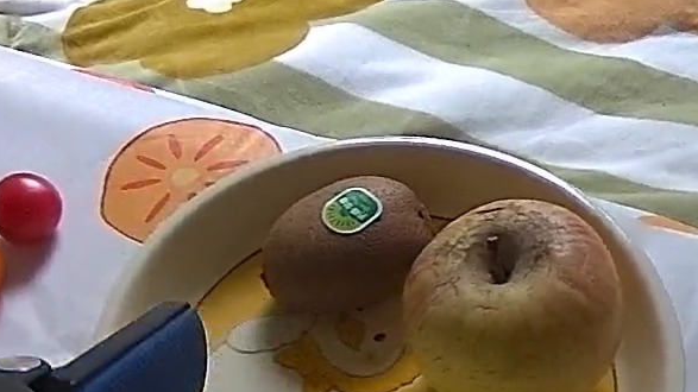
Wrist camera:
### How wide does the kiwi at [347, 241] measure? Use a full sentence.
Side to side, the width of the kiwi at [347, 241] is about 4.6 cm.

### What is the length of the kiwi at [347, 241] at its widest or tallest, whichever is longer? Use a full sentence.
Lengthwise, the kiwi at [347, 241] comes in at around 6.5 cm.

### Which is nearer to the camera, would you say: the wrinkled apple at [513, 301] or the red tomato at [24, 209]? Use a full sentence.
Comparing the wrinkled apple at [513, 301] and the red tomato at [24, 209], the smaller distance from the camera belongs to the wrinkled apple.

